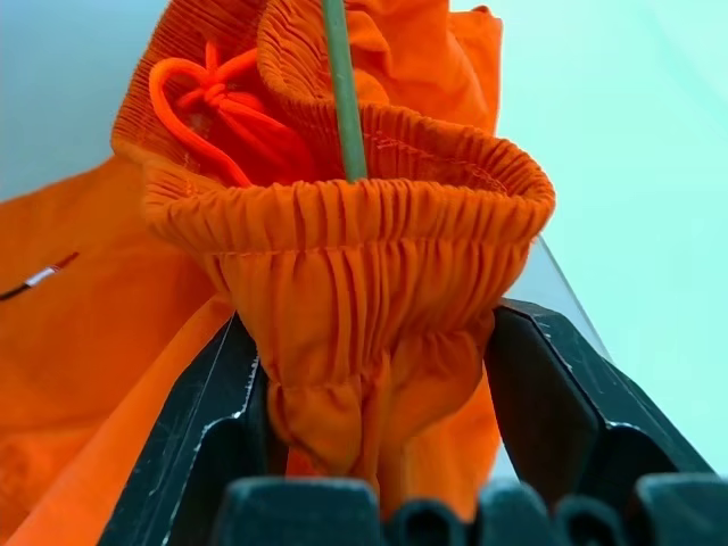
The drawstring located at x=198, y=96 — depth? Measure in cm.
That's 10.7 cm.

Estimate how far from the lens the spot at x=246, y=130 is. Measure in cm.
I'd say 10.7 cm.

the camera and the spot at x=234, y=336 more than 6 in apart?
nope

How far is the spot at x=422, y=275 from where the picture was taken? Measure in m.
Roughly 0.068 m.

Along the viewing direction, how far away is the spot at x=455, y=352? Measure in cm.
Roughly 8.0 cm.

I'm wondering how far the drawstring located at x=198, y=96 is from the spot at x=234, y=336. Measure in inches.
I get 2.6 in.

